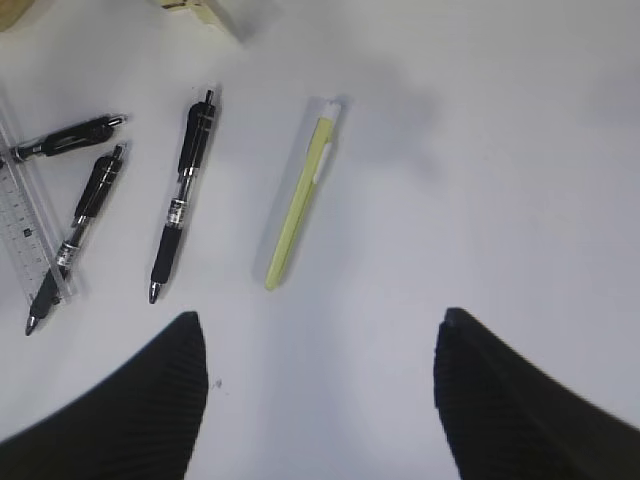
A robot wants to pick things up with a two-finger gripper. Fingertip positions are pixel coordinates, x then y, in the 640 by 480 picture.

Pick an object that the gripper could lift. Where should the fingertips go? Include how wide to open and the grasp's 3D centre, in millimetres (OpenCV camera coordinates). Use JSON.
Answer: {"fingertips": [[54, 230], [96, 251]], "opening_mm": 34, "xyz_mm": [-171, 14, 343]}

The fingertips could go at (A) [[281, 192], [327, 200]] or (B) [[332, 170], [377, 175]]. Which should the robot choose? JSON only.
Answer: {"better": "A", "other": "misses"}

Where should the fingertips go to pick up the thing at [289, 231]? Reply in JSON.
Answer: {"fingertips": [[280, 190], [326, 206]]}

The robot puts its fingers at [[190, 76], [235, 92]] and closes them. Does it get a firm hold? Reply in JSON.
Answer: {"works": false, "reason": "slips"}

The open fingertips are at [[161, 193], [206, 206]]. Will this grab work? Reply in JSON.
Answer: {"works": true}

